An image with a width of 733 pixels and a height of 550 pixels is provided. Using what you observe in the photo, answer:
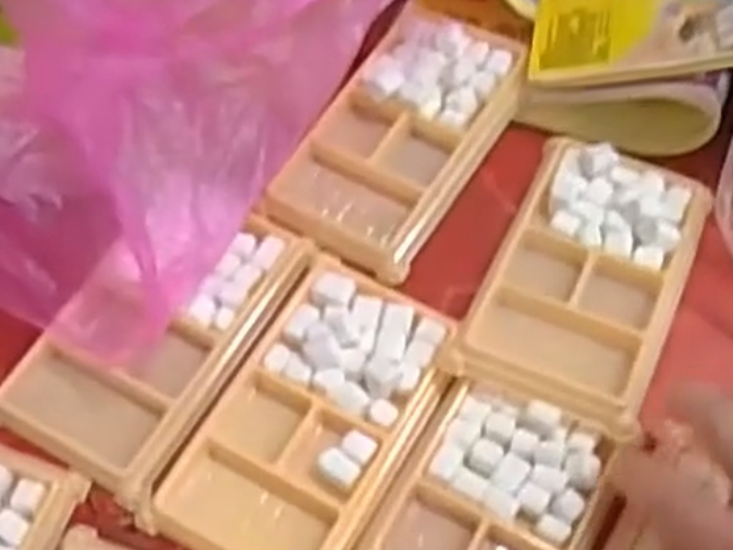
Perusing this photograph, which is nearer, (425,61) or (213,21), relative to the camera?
(213,21)

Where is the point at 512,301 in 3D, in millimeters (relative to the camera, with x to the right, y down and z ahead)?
(61, 11, 434)

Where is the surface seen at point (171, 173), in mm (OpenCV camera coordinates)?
(-81, -42, 435)

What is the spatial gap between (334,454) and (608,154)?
7.21 inches

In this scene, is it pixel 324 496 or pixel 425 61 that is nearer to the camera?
pixel 324 496

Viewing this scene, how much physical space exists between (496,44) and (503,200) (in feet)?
0.258

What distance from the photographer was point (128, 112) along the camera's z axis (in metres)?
0.429

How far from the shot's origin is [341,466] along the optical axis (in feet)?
1.341

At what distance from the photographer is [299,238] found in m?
0.468

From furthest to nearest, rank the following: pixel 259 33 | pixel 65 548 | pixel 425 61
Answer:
1. pixel 425 61
2. pixel 259 33
3. pixel 65 548

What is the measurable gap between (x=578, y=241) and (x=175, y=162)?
17.5 centimetres

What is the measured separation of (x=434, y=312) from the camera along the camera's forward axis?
443 mm

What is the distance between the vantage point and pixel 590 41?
47.1 cm

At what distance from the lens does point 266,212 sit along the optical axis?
0.478 m

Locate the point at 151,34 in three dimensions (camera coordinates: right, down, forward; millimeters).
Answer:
(-88, -99, 432)

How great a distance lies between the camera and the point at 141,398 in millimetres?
429

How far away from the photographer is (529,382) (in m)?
0.412

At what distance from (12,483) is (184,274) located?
0.348 ft

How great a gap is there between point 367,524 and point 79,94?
0.202m

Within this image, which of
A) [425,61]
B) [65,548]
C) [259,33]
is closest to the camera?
[65,548]

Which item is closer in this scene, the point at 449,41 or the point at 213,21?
the point at 213,21

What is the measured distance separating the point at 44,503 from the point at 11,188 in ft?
0.411

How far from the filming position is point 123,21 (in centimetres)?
42.9
